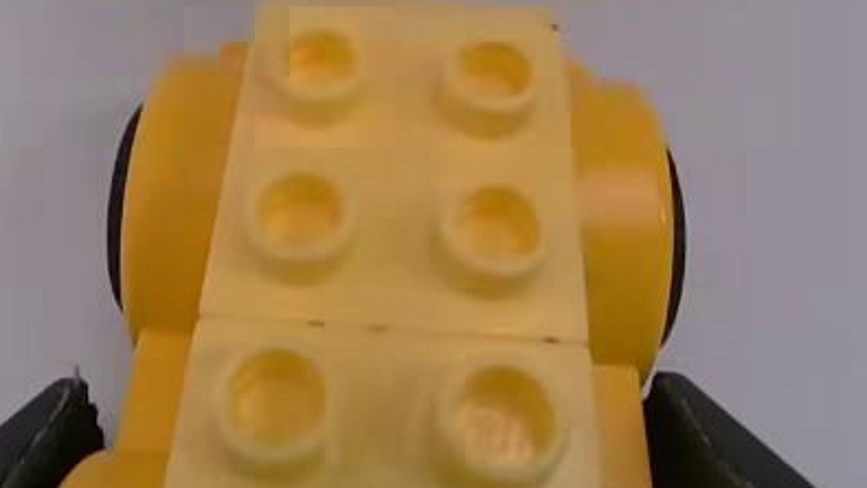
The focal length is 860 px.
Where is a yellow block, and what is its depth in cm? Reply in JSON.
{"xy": [400, 484], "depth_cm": 5.7}
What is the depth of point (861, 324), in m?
0.109
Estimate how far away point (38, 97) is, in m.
0.130
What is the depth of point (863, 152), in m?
0.124
